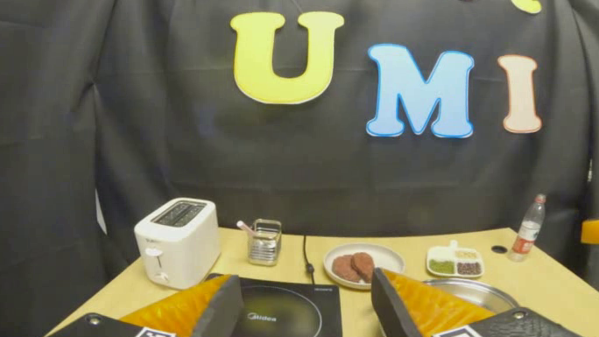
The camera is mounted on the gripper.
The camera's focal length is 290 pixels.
How far does pixel (195, 164) sit from pixel (150, 157)? [millimetres] Digits only.
177
Guess how far pixel (544, 192) is from the lens. [millimetres] Digits only.
818
Which is more close to camera, pixel (186, 332) or pixel (195, 164)?
pixel (186, 332)
How long would a straight line from pixel (129, 235) to pixel (186, 332) be? [millimetres] Digits only.
1083
Identify whichever of pixel (129, 235) and pixel (145, 228) lies farther from the camera.
pixel (129, 235)
Need depth of pixel (288, 181) from the camera. [millimetres] Digits only.
854
distance camera pixel (150, 157)
[millimetres] Digits only.
859
